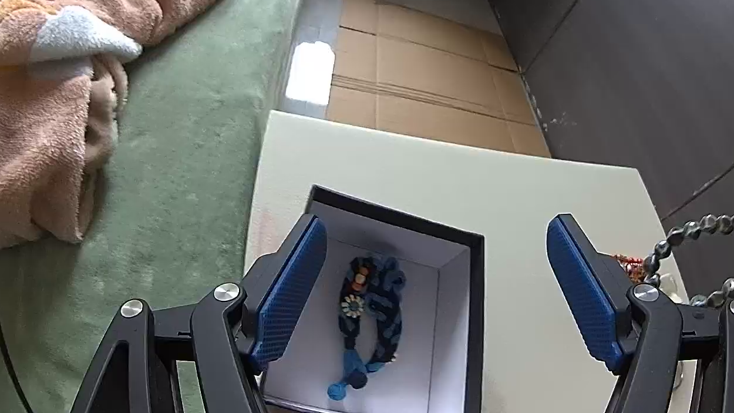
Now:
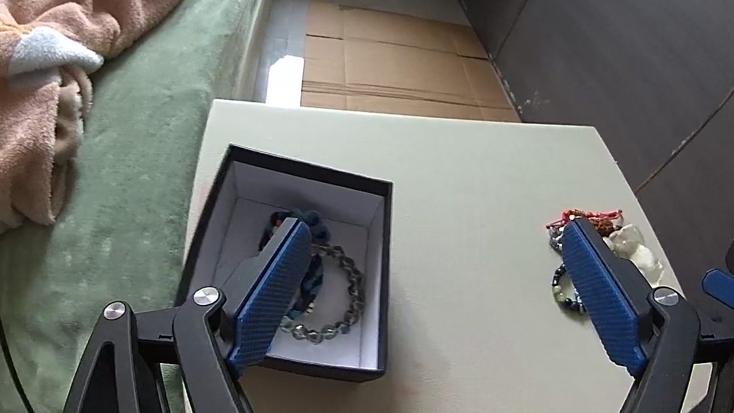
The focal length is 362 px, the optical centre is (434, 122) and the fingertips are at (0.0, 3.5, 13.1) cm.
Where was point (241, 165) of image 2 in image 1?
[323, 207]
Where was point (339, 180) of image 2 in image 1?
[427, 229]
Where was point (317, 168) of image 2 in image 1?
[403, 215]
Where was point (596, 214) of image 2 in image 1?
[635, 259]
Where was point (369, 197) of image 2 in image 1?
[453, 246]
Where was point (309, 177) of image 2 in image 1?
[393, 223]
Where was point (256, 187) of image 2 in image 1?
[337, 227]
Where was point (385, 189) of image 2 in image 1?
[476, 242]
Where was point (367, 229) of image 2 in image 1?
[439, 271]
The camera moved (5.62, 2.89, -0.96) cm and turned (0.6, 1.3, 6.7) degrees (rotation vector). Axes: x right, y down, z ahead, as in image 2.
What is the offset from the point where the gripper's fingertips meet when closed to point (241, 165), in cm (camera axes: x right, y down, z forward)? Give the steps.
In image 1: (323, 207)
Lens distortion: too large to triangulate
Depth ≈ 19.8 cm
Right of the camera ≈ -11.8 cm
Down from the camera ≈ 2.6 cm
From the fingertips = (right, down, depth) − fingertips = (-11.8, 2.6, 19.8) − (0.0, 3.5, 13.1) = (-11.8, -0.9, 6.7) cm
Between the fingers? no
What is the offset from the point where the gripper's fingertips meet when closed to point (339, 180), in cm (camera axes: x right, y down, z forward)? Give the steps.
In image 1: (427, 229)
Lens distortion: small
Corrected for the turn = (427, 229) rotated by (-0.6, -1.3, -6.7) degrees = (432, 234)
Shift in x = 432 − 339 = 93 px
Pixels from centre = 432 − 434 = -2 px
Depth = (focal length × move right − pixels from centre × move ahead) ÷ shift = (362 × 5.62 − (-2) × (-0.96)) ÷ 93 = (2034.44 − 1.92) ÷ 93 = 2032.52 ÷ 93 = 21.9 cm
Right of the camera ≈ -5.9 cm
Down from the camera ≈ 3.6 cm
From the fingertips = (right, down, depth) − fingertips = (-5.9, 3.6, 21.9) − (0.0, 3.5, 13.1) = (-5.9, 0.1, 8.8) cm
Between the fingers? no
